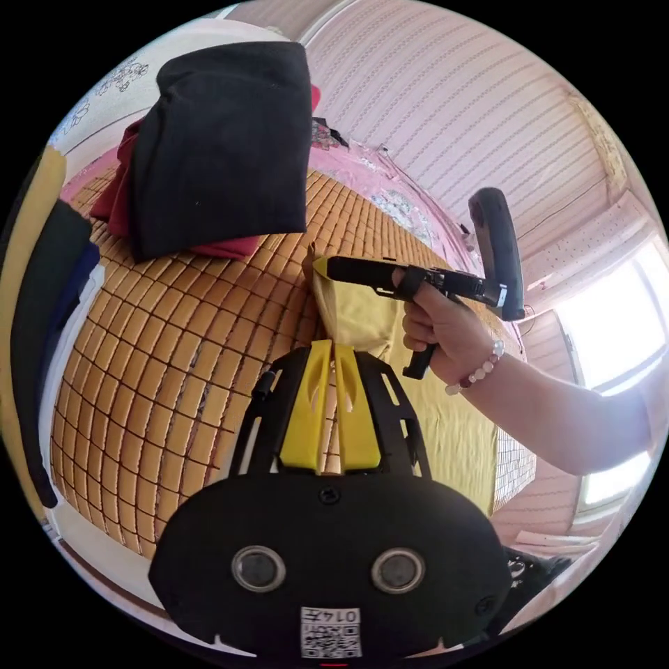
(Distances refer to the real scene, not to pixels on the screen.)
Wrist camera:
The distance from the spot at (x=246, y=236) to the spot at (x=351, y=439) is 20.2 centimeters.
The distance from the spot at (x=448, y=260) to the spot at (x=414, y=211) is 25.2 centimeters.
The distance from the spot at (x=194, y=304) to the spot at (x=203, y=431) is 12.4 centimeters.
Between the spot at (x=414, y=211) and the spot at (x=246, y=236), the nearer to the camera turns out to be the spot at (x=246, y=236).
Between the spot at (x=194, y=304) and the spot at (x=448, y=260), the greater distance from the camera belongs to the spot at (x=448, y=260).
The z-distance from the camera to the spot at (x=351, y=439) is 6.8 centimeters.
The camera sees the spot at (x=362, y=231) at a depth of 37.0 centimeters.
